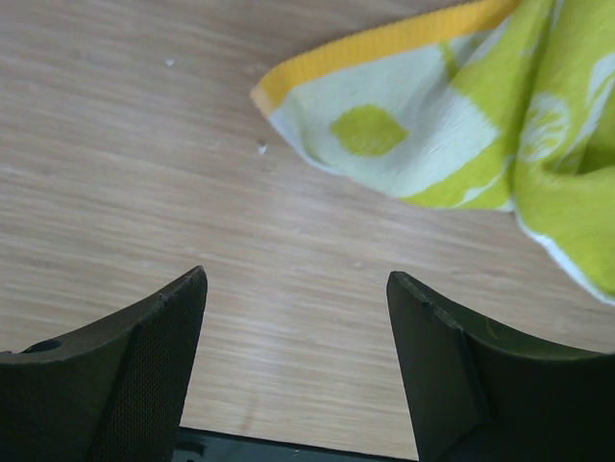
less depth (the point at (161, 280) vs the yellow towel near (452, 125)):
the yellow towel near (452, 125)
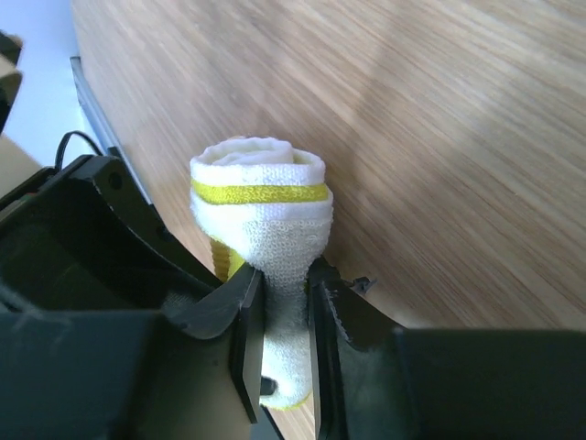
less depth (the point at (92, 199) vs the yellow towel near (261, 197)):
the yellow towel near (261, 197)
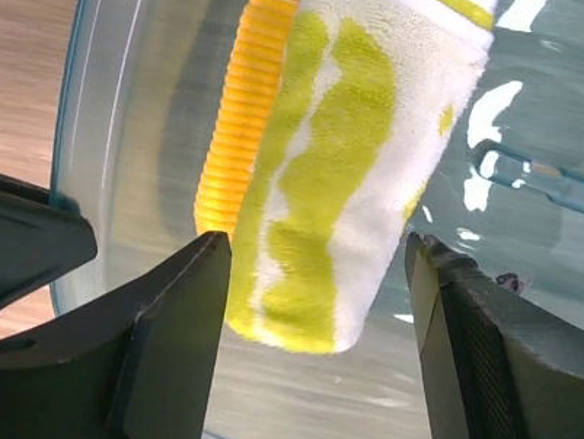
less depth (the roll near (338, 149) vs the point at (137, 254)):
the roll near (338, 149)
